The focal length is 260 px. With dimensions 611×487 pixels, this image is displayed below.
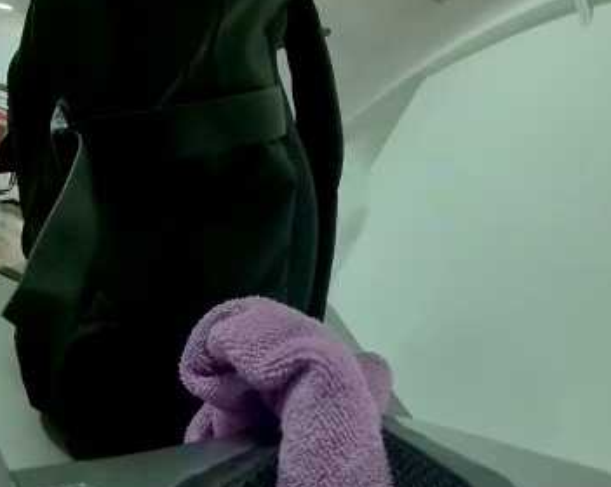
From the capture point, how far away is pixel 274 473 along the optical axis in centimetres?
6.0

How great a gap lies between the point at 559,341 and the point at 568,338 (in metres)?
0.015

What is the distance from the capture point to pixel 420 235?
0.742 metres

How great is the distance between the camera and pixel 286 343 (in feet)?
0.247

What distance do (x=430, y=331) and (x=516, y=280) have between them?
0.724 ft

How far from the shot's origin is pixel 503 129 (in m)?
0.596

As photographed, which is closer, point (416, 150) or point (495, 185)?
point (495, 185)

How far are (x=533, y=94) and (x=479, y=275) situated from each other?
561 mm

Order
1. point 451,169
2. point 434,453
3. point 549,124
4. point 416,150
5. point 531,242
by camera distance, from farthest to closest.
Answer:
1. point 416,150
2. point 451,169
3. point 549,124
4. point 531,242
5. point 434,453

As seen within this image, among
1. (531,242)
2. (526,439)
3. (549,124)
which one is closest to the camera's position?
(526,439)

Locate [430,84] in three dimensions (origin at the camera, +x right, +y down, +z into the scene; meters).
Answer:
(0.667, -0.930, 1.300)

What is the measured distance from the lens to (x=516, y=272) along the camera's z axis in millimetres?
394

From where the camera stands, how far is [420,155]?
1.000m

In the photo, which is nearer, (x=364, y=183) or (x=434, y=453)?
(x=434, y=453)

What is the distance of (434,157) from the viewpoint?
0.889 meters

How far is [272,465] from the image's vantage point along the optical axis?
0.197 feet

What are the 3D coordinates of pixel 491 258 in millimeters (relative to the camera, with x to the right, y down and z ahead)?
(385, 20, 462)

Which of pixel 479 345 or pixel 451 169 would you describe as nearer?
pixel 479 345

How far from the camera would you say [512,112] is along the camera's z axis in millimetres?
588

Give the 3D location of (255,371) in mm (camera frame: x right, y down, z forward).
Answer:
(-16, 37, 72)

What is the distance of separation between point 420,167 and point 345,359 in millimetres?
1031

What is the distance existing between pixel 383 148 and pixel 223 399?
158.3 centimetres

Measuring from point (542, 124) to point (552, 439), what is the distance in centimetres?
67.7
